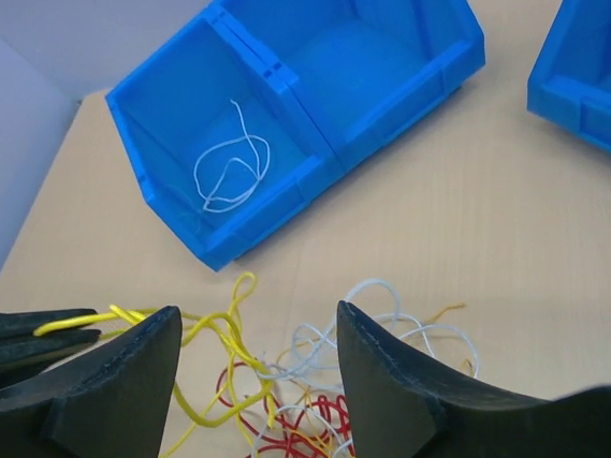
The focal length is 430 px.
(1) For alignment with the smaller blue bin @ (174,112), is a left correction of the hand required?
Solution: yes
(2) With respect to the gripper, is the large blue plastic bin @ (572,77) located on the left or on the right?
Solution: right
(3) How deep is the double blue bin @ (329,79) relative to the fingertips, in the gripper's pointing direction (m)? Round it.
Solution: 0.38 m
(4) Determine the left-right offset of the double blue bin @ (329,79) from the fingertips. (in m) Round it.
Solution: 0.07 m right
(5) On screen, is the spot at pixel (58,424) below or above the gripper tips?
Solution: below
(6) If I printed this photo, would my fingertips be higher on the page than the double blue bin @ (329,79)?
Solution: no
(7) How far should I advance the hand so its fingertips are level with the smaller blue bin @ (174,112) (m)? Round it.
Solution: 0.38 m
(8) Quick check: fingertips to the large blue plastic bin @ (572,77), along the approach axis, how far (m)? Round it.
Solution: 0.22 m
